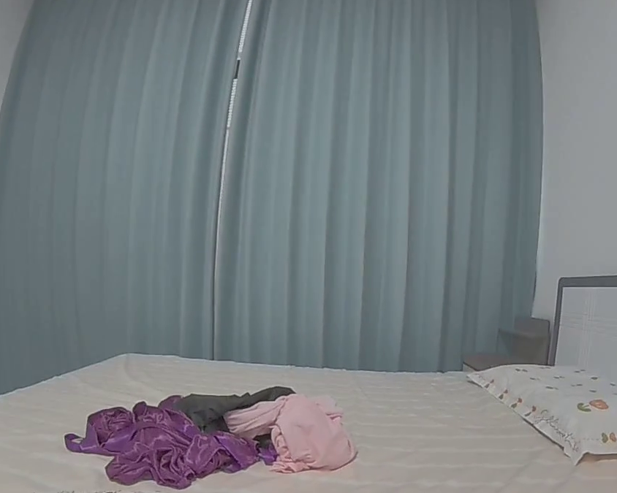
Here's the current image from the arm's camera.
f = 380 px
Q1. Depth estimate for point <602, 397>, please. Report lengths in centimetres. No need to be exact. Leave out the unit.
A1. 70

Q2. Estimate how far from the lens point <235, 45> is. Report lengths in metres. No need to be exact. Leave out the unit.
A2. 2.06

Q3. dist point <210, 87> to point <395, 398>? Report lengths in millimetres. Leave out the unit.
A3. 1813

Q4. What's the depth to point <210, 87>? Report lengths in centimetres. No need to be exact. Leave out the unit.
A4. 203

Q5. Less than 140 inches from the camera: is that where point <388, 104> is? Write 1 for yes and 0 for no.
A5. 1

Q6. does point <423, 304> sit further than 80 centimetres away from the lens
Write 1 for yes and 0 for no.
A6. 1

